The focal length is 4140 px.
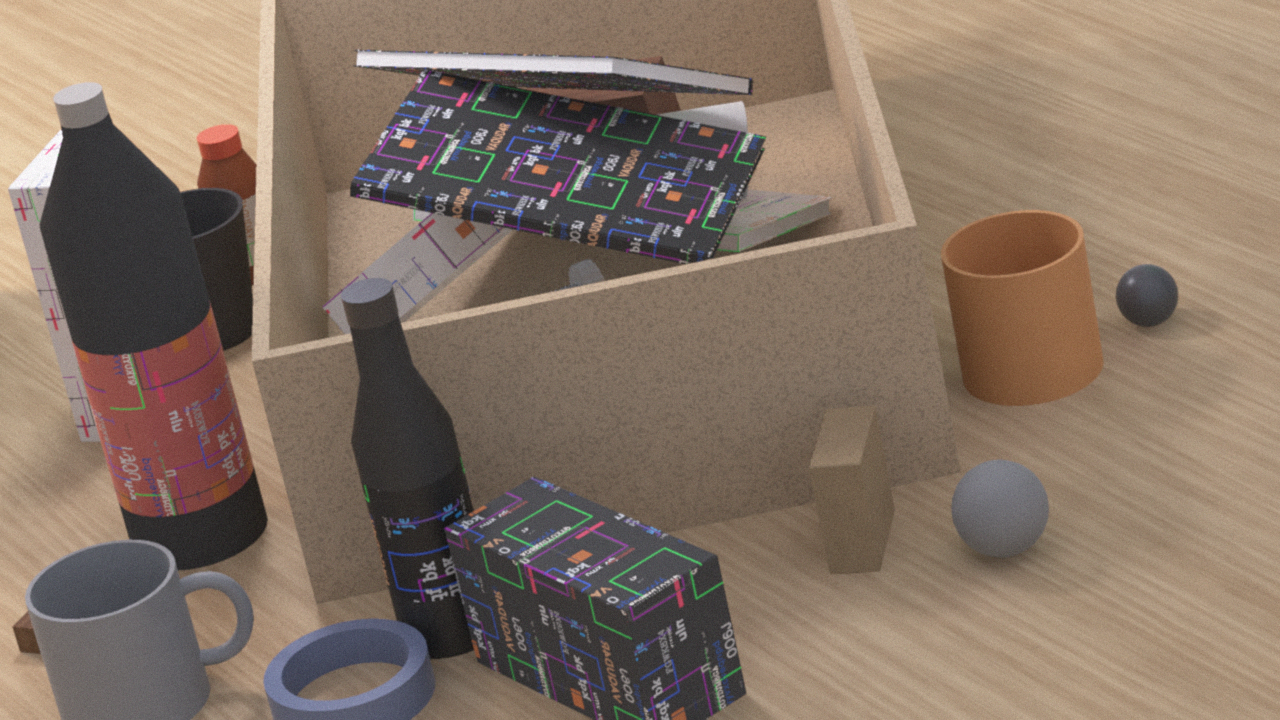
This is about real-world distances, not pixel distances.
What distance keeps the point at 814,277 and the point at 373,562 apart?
322mm

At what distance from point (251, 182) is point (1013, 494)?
745 mm

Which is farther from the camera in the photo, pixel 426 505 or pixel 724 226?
pixel 724 226

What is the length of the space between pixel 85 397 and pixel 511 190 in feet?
1.112

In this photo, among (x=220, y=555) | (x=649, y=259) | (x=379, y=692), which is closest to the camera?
(x=379, y=692)

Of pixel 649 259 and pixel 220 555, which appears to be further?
pixel 649 259

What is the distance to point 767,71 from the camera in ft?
9.929

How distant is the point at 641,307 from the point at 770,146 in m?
0.546

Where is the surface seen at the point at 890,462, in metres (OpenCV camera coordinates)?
(0.152, 0.062, 2.507)

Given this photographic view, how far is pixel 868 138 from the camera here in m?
2.608

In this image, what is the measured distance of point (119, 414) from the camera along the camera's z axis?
254.4 centimetres

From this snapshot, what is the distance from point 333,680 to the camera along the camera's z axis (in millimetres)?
2439

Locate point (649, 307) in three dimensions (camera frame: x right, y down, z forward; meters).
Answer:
(0.006, -0.031, 2.447)

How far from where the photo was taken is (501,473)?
249.1 centimetres

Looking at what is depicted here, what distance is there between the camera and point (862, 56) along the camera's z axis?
266.5cm

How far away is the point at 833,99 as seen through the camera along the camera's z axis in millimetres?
3021

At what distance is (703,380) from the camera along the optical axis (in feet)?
8.110
